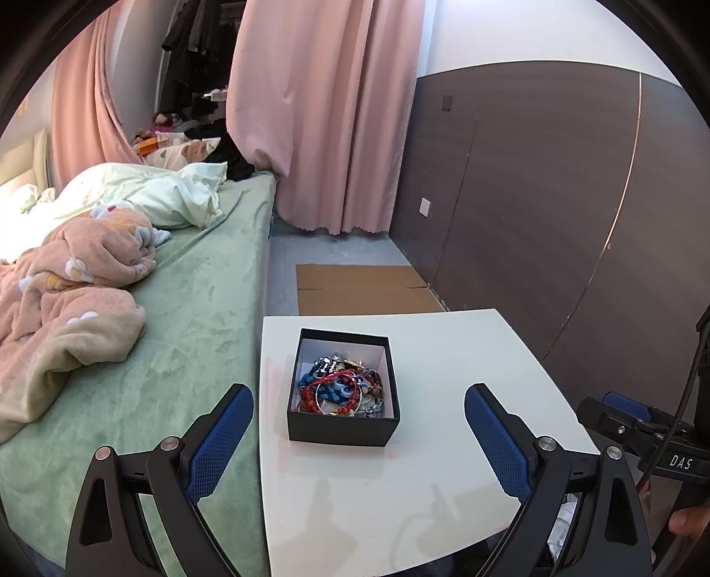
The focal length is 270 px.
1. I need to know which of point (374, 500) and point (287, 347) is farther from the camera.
Point (287, 347) is deeper.
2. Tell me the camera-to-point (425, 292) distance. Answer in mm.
I'd estimate 1363 mm.
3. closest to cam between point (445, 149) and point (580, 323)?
Point (580, 323) is in front.
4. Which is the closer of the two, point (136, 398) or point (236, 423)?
Point (236, 423) is closer.
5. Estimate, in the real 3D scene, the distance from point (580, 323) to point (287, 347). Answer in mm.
Somewhere around 743 mm.
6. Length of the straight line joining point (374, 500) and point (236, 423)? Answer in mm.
195 mm
